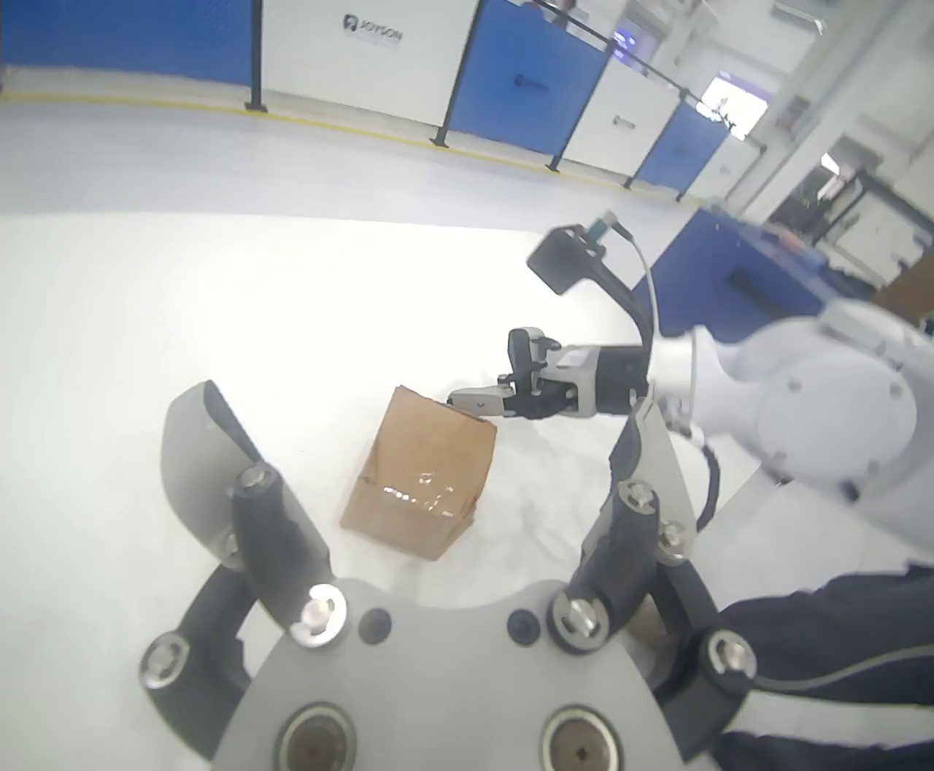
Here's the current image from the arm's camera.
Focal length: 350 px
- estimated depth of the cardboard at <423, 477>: 21.8 cm
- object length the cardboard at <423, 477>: 10.8 cm
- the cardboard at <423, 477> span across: 7.4 cm
